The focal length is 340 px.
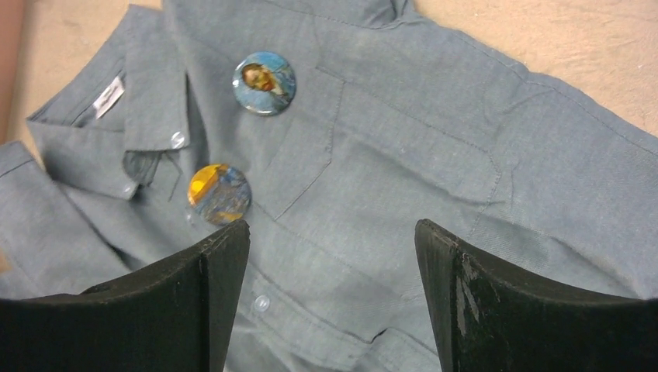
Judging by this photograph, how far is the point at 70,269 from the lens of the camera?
24.4cm

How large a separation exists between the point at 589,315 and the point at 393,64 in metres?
0.204

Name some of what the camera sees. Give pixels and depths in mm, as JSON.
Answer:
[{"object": "blue brooch", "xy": [264, 83], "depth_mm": 240}, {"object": "chest pocket", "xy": [403, 147], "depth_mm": 222}, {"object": "orange brooch", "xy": [219, 194], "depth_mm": 242}]

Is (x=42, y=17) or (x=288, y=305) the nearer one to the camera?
(x=288, y=305)

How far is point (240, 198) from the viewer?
24.7cm

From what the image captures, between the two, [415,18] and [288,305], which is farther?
[288,305]

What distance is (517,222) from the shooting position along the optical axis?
0.210 metres

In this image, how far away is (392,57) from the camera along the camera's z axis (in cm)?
22.5

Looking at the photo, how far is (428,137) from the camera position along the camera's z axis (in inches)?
8.62

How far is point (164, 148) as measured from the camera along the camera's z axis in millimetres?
240

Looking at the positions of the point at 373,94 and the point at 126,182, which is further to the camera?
the point at 126,182

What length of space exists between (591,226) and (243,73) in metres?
0.249

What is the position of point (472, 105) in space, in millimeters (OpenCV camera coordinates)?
(87, -55, 213)

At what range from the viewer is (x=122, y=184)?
0.874 feet

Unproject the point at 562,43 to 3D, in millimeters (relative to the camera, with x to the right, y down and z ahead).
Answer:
(141, -92, 207)

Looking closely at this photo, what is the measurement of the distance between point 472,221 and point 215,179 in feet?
0.586

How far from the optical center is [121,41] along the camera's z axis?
268mm

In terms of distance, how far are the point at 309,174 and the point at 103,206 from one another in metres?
0.158
